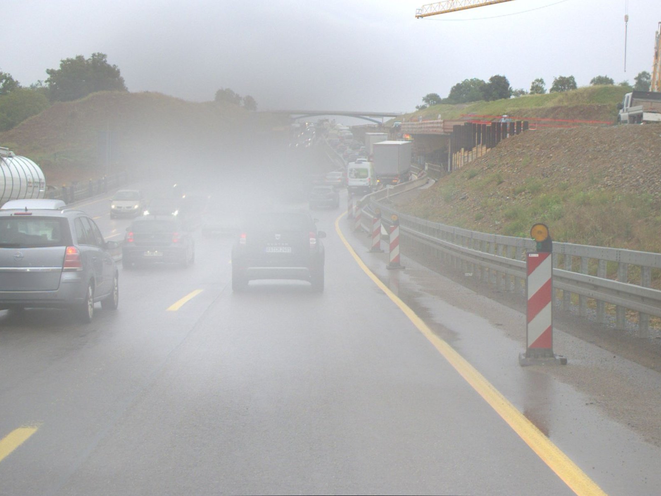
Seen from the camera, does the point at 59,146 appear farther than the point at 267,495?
Yes

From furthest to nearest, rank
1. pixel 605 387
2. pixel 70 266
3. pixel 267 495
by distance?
pixel 70 266 → pixel 605 387 → pixel 267 495

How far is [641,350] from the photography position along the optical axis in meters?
14.8

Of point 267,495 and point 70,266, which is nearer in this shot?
point 267,495

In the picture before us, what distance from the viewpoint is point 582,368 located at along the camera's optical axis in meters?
14.8

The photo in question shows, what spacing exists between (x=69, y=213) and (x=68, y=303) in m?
1.19

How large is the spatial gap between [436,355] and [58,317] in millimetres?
6103

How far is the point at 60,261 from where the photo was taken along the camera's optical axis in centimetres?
1883

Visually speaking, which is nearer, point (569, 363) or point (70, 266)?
point (569, 363)

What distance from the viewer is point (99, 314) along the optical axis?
19.6m

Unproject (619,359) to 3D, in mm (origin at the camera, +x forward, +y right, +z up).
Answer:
(14924, 3044, -1169)

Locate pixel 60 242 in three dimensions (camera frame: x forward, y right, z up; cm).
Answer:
(1877, -358, 7)

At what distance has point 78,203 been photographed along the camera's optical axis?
18.9 m

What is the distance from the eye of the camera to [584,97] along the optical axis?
14.9m

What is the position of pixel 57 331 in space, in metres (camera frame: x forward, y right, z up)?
(18.82, -3.63, -1.10)

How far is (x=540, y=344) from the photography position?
14874 mm

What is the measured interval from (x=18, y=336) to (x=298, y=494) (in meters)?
11.4

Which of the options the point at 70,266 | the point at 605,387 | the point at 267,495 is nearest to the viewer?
the point at 267,495

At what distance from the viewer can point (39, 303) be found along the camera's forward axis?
18.8 metres

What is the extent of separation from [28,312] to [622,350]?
7.77 metres

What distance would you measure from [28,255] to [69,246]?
0.55 meters

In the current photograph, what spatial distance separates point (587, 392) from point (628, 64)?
392cm

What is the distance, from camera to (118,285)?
853 inches
